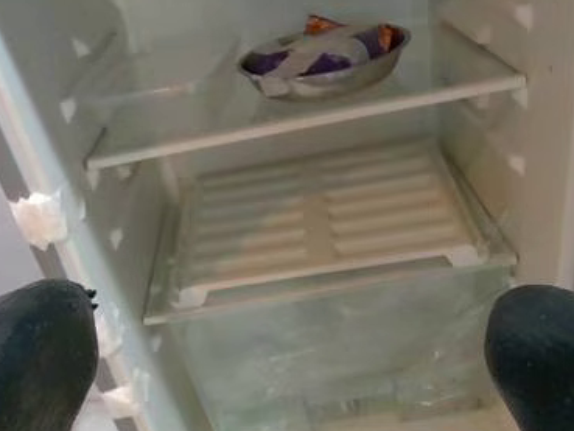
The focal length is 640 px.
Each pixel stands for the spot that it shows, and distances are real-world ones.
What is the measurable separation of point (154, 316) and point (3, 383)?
23.21 inches

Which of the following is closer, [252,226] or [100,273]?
[100,273]

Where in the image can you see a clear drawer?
(330, 346)

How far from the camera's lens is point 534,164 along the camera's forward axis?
0.558 meters

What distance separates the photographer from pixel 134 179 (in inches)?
27.41

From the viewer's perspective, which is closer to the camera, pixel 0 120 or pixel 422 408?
pixel 0 120

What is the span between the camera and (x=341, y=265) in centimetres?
63.9

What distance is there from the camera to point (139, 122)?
56.4 cm

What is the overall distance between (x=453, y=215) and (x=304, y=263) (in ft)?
0.544

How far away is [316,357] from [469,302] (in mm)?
173

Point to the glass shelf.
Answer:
[302, 114]

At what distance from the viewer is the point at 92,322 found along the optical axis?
0.331 feet

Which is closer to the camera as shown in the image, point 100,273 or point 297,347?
point 100,273

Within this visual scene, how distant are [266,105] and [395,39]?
0.477 ft

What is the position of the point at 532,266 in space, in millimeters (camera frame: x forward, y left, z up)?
(597, -226, -48)

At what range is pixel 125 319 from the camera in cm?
59.2

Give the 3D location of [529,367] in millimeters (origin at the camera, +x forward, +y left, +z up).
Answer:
(89, -34, -21)

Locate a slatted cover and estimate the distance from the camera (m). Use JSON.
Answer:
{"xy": [324, 223], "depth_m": 0.708}

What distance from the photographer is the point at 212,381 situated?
2.306 ft

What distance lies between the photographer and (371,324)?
2.223 feet
